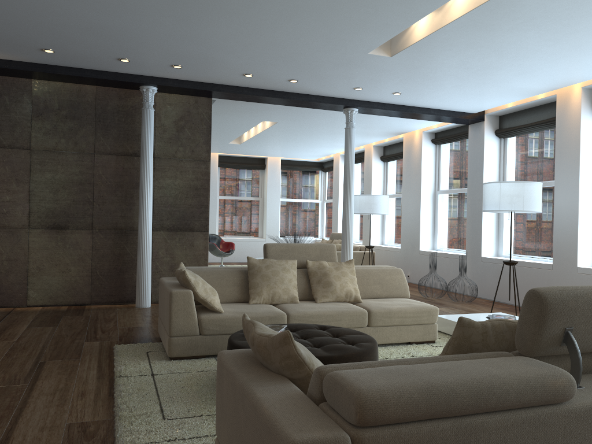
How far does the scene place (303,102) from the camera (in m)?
7.36

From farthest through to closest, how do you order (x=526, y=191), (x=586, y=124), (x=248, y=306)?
(x=586, y=124) → (x=526, y=191) → (x=248, y=306)

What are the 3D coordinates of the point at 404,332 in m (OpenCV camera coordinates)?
(1.03, 1.05, 4.85)

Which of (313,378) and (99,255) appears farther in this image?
(99,255)

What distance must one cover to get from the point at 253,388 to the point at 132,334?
3738 millimetres

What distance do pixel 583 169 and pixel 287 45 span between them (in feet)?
13.8

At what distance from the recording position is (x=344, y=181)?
773cm

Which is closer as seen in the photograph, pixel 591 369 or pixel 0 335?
pixel 591 369

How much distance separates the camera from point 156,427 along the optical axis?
281 cm

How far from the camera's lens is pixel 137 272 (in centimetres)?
672

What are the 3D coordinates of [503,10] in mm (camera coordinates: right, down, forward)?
(1754, -1788, 4327)

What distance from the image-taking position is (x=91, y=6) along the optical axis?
445cm

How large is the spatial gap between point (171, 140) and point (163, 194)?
756 mm

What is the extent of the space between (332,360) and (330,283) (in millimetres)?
1908

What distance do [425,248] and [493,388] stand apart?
28.7 feet

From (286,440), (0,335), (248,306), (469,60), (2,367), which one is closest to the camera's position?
(286,440)

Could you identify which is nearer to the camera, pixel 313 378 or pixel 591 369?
pixel 313 378

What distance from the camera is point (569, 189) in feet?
22.2

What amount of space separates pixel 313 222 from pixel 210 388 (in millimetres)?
12097

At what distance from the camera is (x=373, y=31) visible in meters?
4.88

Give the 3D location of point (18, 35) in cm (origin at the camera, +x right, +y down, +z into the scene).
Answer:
(-283, -190, 522)

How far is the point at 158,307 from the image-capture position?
6.72 meters

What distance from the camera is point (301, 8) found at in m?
4.40
